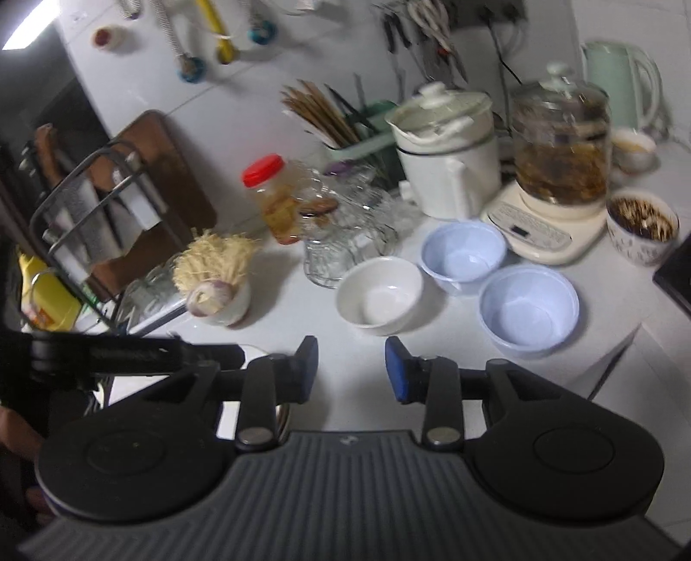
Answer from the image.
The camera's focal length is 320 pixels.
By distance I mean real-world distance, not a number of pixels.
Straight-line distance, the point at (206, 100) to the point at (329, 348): 53.2 centimetres.
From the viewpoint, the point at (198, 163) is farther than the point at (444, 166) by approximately 16.1 centimetres.
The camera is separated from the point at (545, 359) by 29.5 centimetres.
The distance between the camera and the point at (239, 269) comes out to 49.9 centimetres.
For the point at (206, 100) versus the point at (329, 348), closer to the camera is the point at (329, 348).
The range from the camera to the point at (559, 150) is 32.1 centimetres.
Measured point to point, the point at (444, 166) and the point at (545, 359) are 30.3 centimetres apart.
